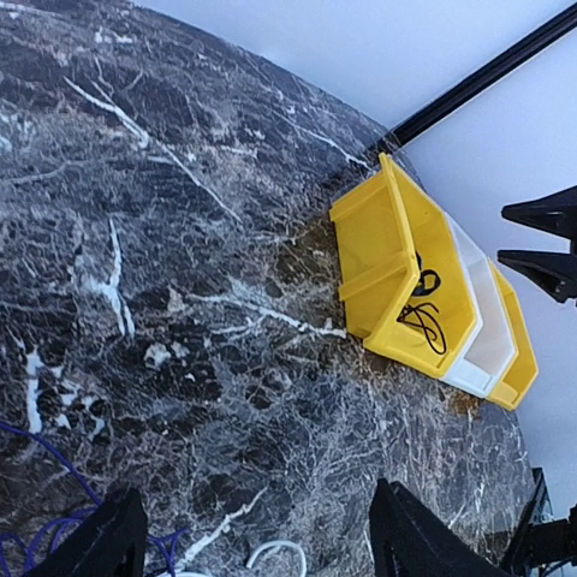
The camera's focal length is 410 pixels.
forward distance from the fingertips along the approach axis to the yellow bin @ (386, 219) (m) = 0.267
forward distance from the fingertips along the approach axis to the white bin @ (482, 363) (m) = 0.260
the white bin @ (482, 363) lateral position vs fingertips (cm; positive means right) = +24.4
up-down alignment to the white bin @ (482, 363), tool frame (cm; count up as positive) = -14.1
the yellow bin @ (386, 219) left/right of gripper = right
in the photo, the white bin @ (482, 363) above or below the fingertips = above
